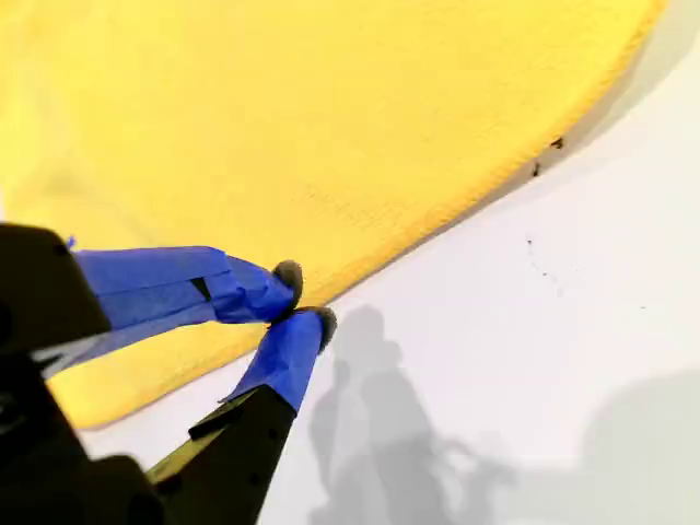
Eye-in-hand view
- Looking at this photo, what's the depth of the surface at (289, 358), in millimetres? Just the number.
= 116
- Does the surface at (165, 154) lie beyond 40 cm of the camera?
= No
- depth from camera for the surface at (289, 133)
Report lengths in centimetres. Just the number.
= 19.4
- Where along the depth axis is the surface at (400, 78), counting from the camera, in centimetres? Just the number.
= 17.3
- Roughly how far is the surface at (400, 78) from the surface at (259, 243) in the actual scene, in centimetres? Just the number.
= 8.3
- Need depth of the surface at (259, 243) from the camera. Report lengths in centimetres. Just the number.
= 19.9
